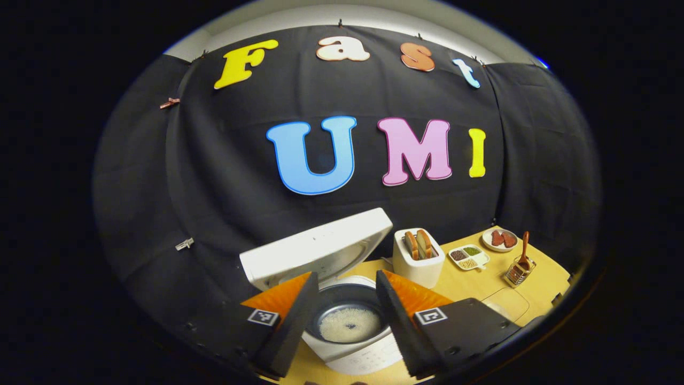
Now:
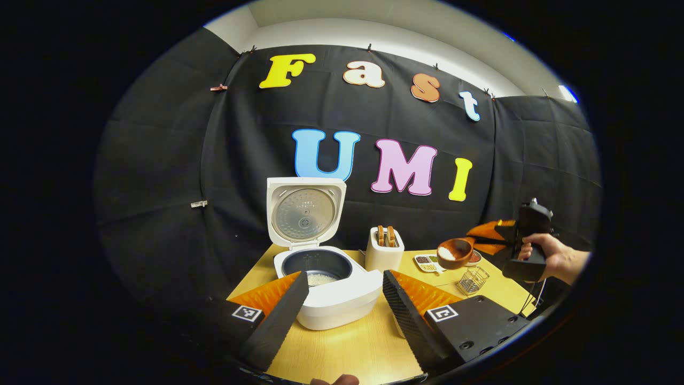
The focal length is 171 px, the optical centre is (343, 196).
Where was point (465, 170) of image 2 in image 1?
[480, 142]
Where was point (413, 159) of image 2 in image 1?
[425, 137]
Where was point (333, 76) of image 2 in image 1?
[304, 57]
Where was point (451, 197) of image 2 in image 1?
[471, 174]
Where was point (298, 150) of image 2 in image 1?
[279, 153]
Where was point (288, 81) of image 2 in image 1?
[249, 73]
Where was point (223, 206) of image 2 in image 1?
[211, 239]
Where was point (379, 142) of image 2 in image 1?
[382, 123]
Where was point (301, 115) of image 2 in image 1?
[273, 108]
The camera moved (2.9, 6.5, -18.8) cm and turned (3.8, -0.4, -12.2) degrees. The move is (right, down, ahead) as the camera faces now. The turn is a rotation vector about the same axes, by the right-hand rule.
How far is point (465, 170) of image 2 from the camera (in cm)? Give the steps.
Match in image 1: (480, 142)
Lens distortion: too large to triangulate
Estimated depth ~ 86.3 cm
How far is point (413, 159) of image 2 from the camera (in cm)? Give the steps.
Match in image 1: (425, 137)
Lens distortion: too large to triangulate
Estimated depth ~ 82.0 cm
